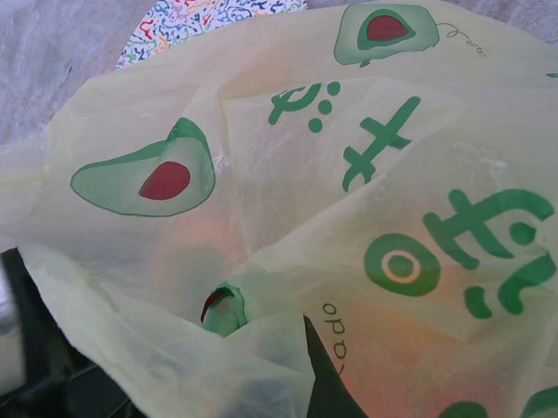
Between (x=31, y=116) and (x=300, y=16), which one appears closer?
(x=300, y=16)

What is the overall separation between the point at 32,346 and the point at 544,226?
0.837ft

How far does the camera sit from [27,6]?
0.609 meters

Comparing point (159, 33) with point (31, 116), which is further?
point (31, 116)

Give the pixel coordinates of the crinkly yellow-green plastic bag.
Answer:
(290, 194)

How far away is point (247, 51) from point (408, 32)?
0.433ft

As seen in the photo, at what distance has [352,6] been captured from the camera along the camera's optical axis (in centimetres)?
28.7

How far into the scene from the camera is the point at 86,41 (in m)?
0.495

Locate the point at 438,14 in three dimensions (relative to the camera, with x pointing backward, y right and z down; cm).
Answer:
(-26.1, 11.7, -14.3)

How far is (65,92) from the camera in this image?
19.30 inches

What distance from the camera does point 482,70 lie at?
0.781ft

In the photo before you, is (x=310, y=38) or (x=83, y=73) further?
(x=83, y=73)

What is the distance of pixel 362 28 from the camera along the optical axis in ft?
0.922

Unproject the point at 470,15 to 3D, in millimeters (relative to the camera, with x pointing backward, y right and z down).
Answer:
(-249, 135, -137)

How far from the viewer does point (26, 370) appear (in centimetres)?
14.2

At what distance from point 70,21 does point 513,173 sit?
0.603 meters

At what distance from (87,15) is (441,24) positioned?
0.482 metres

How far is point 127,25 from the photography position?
45.6 centimetres
